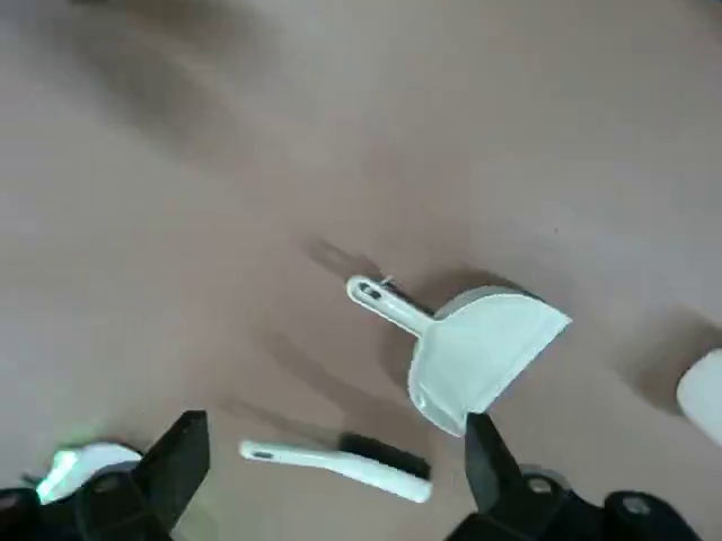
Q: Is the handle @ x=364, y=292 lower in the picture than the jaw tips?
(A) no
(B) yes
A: A
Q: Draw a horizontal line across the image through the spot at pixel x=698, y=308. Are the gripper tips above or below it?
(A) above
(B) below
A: B
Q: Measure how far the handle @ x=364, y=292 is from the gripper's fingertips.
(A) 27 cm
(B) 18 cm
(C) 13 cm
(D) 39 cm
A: D
